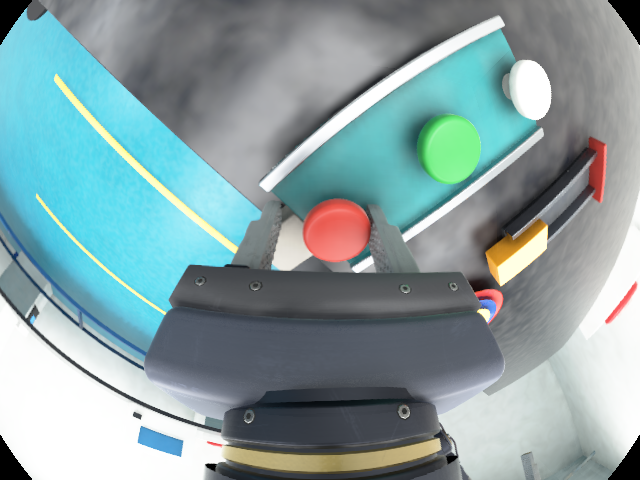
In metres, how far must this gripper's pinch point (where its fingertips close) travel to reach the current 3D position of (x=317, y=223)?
0.031

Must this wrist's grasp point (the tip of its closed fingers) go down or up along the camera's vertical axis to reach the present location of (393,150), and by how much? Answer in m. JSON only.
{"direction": "up", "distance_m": 0.040}

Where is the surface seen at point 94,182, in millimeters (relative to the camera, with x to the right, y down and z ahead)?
(-1496, -381, 925)

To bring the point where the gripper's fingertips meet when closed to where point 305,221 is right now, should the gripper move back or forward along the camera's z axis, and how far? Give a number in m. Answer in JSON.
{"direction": "back", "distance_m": 0.025}

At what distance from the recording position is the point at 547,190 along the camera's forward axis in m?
0.179

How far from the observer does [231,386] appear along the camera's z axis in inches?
1.68

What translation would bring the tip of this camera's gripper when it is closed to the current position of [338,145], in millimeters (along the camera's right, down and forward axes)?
(9, -41, -30)

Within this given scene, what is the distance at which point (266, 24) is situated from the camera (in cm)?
10.4

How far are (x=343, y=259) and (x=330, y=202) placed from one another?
1.62 inches

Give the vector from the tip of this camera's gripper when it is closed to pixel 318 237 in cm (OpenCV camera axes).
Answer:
(-0.3, 1.7, -2.3)

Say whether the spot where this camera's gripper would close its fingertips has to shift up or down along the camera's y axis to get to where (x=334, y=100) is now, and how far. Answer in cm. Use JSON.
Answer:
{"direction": "up", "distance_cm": 8.3}

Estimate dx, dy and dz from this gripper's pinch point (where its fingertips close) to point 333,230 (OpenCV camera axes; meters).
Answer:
(0.006, 0.013, -0.026)

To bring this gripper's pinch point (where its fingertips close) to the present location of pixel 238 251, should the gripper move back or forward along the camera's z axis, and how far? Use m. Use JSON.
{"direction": "back", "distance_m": 0.057}

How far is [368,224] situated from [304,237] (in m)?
0.040

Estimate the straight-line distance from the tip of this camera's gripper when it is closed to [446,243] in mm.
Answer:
154

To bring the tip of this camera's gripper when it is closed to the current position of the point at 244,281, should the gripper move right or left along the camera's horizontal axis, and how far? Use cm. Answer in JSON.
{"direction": "left", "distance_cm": 2.8}

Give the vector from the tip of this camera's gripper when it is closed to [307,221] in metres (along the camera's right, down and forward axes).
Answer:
(-0.010, 0.008, -0.028)

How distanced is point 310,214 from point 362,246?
0.131 feet

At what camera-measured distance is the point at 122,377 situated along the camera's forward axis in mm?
2124

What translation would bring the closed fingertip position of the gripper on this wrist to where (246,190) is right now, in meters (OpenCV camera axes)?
(-0.065, -0.023, 0.019)
